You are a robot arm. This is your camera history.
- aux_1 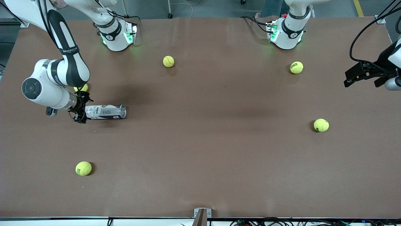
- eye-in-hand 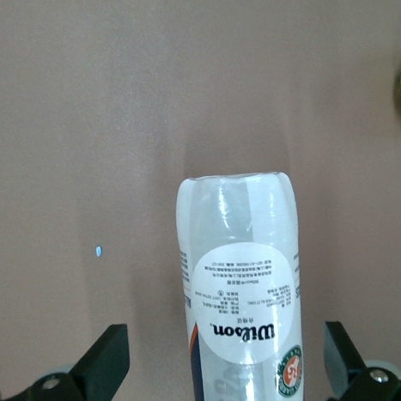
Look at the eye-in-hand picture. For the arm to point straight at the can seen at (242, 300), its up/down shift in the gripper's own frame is 0.8 centimeters up.
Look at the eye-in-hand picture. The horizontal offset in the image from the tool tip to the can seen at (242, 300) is 0.8 centimeters right.
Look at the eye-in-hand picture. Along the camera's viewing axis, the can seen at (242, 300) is 17.8 centimeters out.
